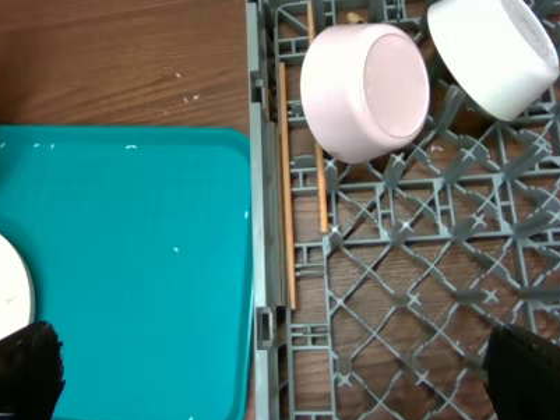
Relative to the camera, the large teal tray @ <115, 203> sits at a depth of 47.2 cm.
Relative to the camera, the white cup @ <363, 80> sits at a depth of 33.0 cm.
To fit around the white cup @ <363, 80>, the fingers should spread 10.7 cm.
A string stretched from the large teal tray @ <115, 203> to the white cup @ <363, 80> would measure 28.8 cm.
